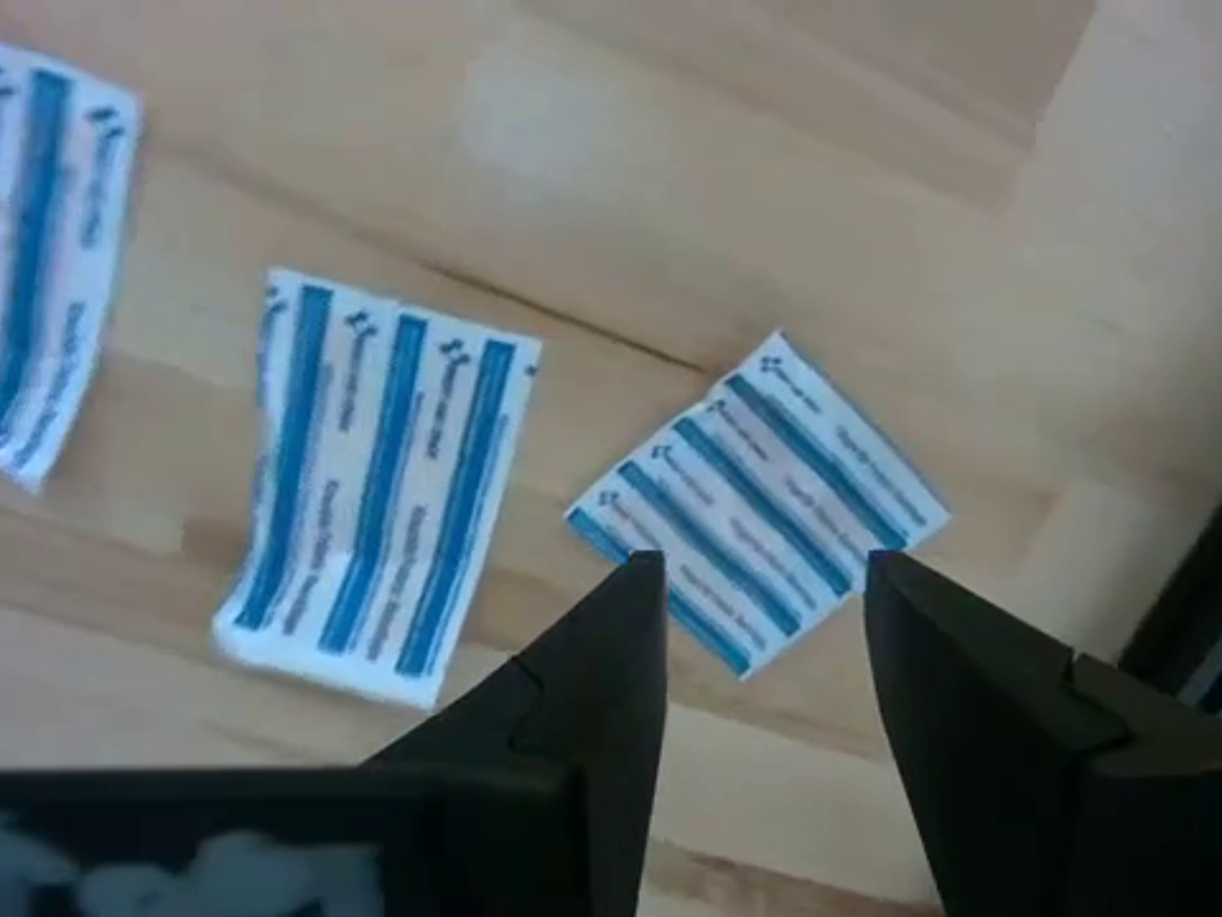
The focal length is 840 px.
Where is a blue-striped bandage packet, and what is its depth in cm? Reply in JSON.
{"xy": [395, 383], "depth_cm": 17.4}
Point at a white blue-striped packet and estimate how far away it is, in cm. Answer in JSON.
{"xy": [16, 131], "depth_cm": 15.2}
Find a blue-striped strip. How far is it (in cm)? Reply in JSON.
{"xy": [390, 449], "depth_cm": 18.0}
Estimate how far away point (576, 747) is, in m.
0.061
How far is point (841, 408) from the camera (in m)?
0.183
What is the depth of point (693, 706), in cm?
21.4
